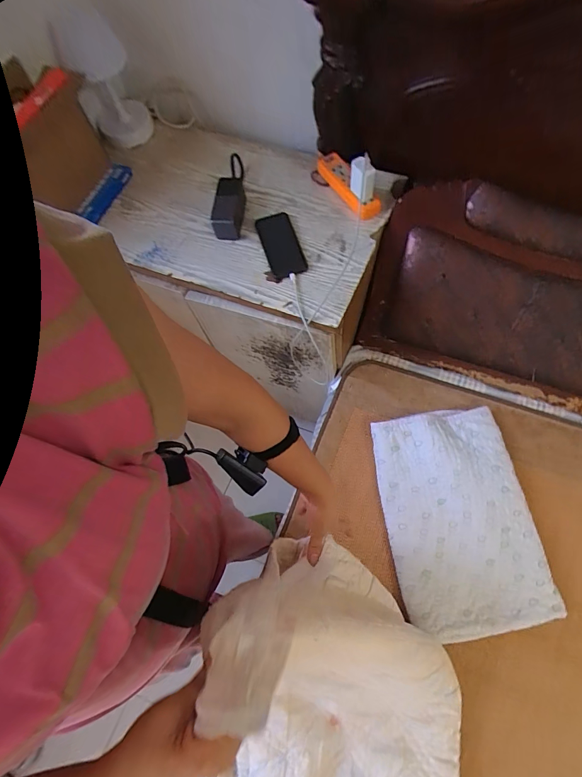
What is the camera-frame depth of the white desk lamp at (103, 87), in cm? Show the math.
Edge pixels: (66, 7), (139, 146)
Real size parallel to the image plane ≈ 35.8 cm
Apparent size = √((139 - 66)² + (146 - 7)²) = 157 px
Focal length ≈ 370 px
Distance = focal length × real size / apparent size = 370 × 35.8 / 157 = 84.4 cm
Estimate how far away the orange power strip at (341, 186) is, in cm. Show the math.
Edge pixels: (319, 156), (376, 216)
Real size parallel to the image plane ≈ 19.3 cm
Apparent size = √((376 - 319)² + (216 - 156)²) = 83 px
Distance = focal length × real size / apparent size = 370 × 19.3 / 83 = 86.0 cm
